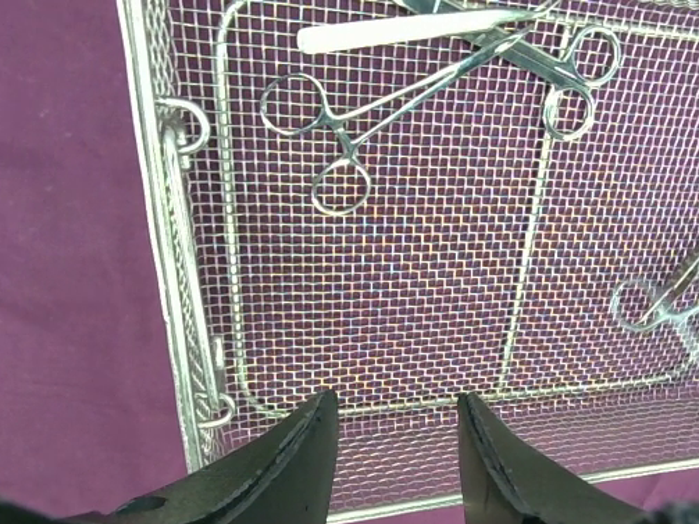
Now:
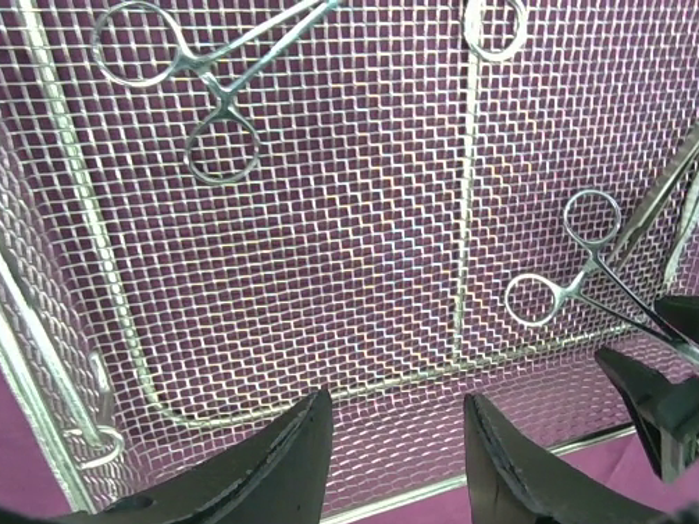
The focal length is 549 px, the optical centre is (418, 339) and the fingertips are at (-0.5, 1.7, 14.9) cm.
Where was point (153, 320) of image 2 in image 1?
[259, 319]
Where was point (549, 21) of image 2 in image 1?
[613, 111]
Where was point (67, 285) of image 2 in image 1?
[200, 281]
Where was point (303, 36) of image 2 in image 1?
[417, 106]
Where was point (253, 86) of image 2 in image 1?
[372, 141]
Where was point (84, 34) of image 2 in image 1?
[256, 92]
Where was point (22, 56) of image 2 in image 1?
[210, 104]
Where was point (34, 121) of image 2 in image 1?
[206, 152]
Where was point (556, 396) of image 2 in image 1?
[587, 433]
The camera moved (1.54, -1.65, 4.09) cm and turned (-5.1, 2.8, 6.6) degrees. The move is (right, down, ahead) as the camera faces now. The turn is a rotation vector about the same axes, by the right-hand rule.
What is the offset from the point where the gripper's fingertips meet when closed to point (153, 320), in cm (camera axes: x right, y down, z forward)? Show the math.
Same point in image 1: (259, 319)
Lens distortion: small
Corrected for the turn = (259, 319) rotated by (5.1, -2.8, -6.6) degrees = (224, 290)
Parallax in x = 224 - 153 = 71 px
Pixels from centre = 224 - 418 = -194 px
Depth = (focal length * move right - pixels from centre * move ahead) / parallax = (549 * 1.54 - (-194) * 4.09) / 71 = (845.46 - (-793.46)) / 71 = 1638.92 / 71 = 23.1 cm
Right of the camera = (x - centre x) * depth / focal length = (153 - 418) * 23.1 / 549 = -11.2 cm
Down from the camera = (y - centre y) * depth / focal length = (320 - 339) * 23.1 / 549 = -0.8 cm
Offset = (right, down, depth) - fingertips = (-11.2, -0.8, 23.1) - (-0.5, 1.7, 14.9) = (-10.7, -2.5, 8.2) cm
Between the fingers? no
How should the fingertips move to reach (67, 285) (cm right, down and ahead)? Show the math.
Same point in image 1: (200, 281)
Lens distortion: small
Corrected for the turn = (200, 281) rotated by (5.1, -2.8, -6.6) degrees = (157, 257)
Parallax in x = 157 - 67 = 90 px
Pixels from centre = 157 - 418 = -261 px
Depth = (focal length * move right - pixels from centre * move ahead) / parallax = (549 * 1.54 - (-261) * 4.09) / 90 = (845.46 - (-1067.49)) / 90 = 1912.95 / 90 = 21.3 cm
Right of the camera: about -13.8 cm
Down from the camera: about -2.1 cm
Offset = (right, down, depth) - fingertips = (-13.8, -2.1, 21.3) - (-0.5, 1.7, 14.9) = (-13.3, -3.8, 6.4) cm
Between the fingers? no
